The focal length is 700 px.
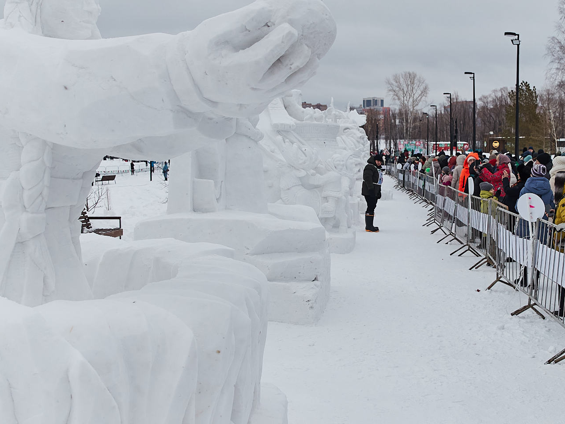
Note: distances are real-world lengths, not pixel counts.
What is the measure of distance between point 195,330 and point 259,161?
5464 millimetres

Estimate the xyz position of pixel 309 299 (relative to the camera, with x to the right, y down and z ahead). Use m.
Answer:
(0.26, 0.79, 6.42)

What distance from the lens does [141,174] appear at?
112ft

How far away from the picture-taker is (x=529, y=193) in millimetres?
7222

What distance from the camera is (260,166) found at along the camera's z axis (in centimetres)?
769

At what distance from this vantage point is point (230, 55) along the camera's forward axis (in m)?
2.01

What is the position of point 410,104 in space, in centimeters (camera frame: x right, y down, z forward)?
(1191, -1006, 6371)

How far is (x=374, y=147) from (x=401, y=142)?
24.3m

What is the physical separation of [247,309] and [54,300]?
25.8 inches

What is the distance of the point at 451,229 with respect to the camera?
42.9ft

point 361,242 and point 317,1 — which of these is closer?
point 317,1

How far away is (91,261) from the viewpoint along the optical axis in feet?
11.0

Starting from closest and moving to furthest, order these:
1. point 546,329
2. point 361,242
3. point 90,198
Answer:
point 546,329
point 361,242
point 90,198

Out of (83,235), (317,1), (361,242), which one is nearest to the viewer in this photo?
(317,1)

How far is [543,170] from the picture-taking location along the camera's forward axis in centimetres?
815

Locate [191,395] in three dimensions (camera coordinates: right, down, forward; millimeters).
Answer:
(-277, 579, 2334)

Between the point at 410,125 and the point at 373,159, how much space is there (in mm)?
53838

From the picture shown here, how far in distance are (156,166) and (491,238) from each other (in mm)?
32243

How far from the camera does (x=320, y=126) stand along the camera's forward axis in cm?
1257

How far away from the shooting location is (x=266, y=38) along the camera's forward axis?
2.00 m

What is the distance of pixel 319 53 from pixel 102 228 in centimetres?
1115

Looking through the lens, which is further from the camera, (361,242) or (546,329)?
(361,242)
